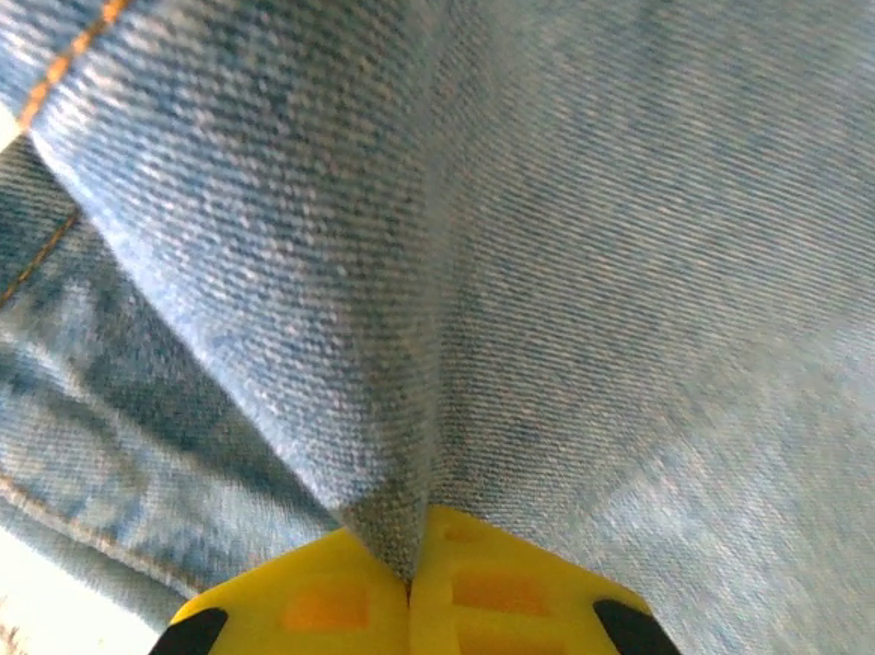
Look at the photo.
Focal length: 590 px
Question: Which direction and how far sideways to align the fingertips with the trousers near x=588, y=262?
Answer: Seen from the wrist camera, the trousers near x=588, y=262 are offset from the fingertips by 3.3 centimetres right.

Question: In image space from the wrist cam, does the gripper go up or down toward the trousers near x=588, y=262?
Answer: Judging by the wrist camera, the tool tip reaches alignment with the trousers near x=588, y=262 by moving up.

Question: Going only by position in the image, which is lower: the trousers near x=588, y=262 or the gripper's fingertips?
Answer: The gripper's fingertips are lower in the image.

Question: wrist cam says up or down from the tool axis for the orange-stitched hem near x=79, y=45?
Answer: Per the wrist feed, pointing the jaws at the orange-stitched hem near x=79, y=45 needs a move up.

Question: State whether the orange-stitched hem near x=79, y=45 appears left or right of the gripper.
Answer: The orange-stitched hem near x=79, y=45 lies to the gripper's left.

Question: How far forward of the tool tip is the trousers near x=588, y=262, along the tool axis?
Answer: Along the tool axis, the trousers near x=588, y=262 sit beyond the tool tip by 3.4 centimetres.

